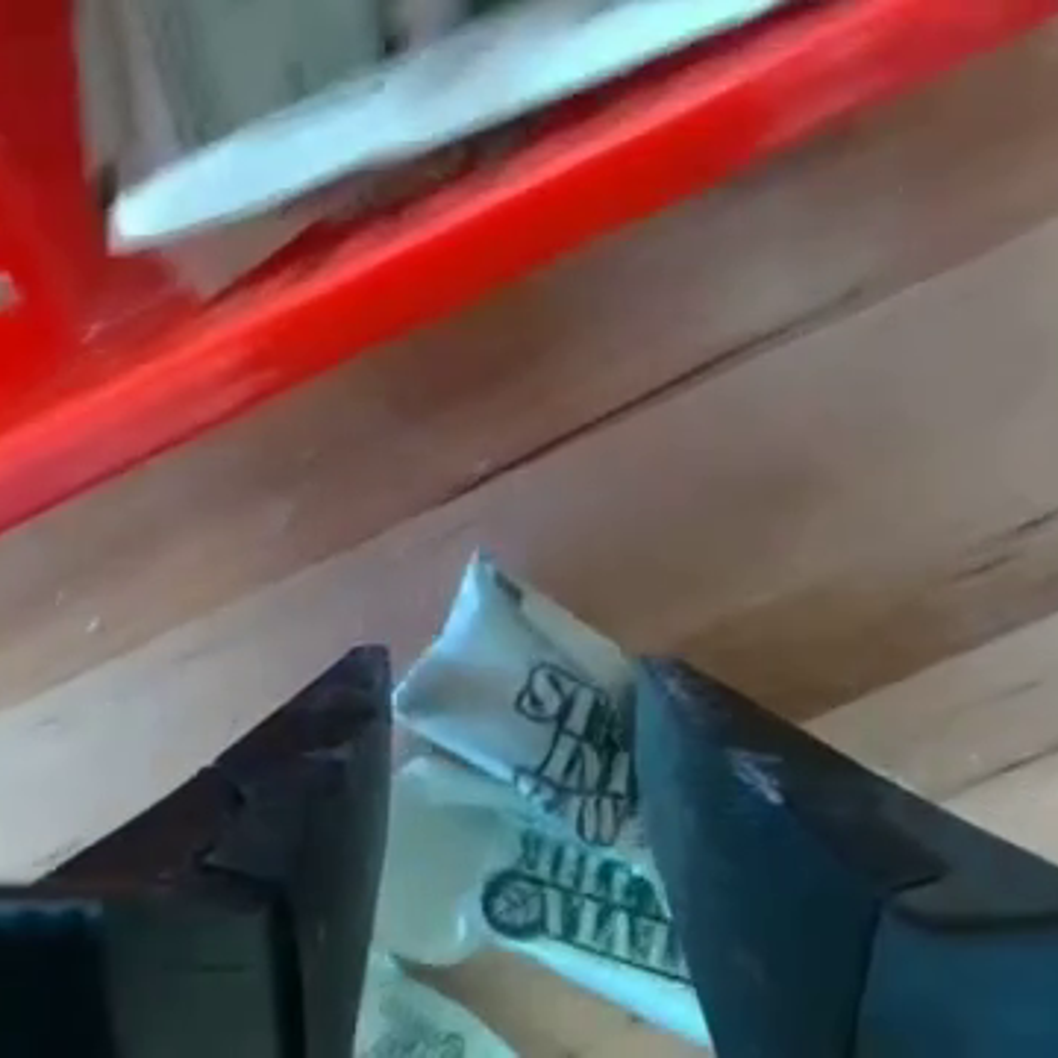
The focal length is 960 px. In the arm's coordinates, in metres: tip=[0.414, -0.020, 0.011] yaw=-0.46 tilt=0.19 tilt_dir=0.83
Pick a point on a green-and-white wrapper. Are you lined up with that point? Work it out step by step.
Green-and-white wrapper: at (527, 771)
Going straight down, the gripper lands at: (527, 703)
Offset right in the image: about 0.000 m
Offset up in the image: about -0.008 m
Image right, in the arm's axes = (cos(yaw), sin(yaw)) = (cos(-0.46), sin(-0.46)) = (0.896, -0.444)
Image up, in the arm's axes = (-sin(yaw), cos(yaw)) = (0.444, 0.896)
Move = offset right * image right + offset up * image up = 0.000 * (0.896, -0.444) + (-0.008) * (0.444, 0.896) = (-0.004, -0.007) m
Goal = tip + move = (0.414, -0.020) + (-0.004, -0.007) = (0.410, -0.027) m
Distance to move = sqrt((-0.004)^2 + (-0.007)^2) = 0.008 m
Lined up (within 0.02 m)? 0.008 < 0.02, so yes
